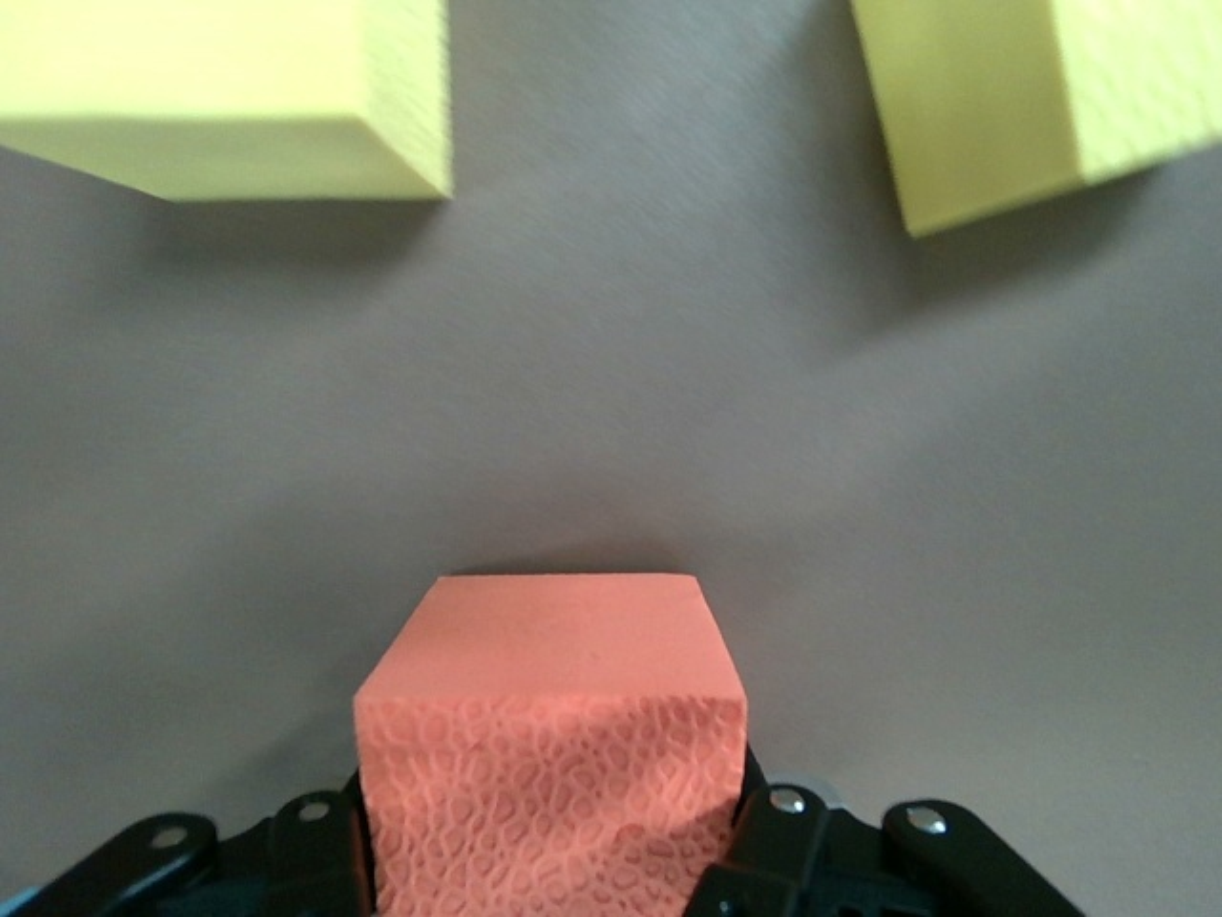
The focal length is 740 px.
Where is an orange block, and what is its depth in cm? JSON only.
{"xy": [554, 721], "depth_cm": 11.5}
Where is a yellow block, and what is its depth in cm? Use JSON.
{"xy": [180, 100], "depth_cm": 10.3}
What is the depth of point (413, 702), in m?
0.114
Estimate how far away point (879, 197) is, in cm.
16.0
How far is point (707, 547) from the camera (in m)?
0.172
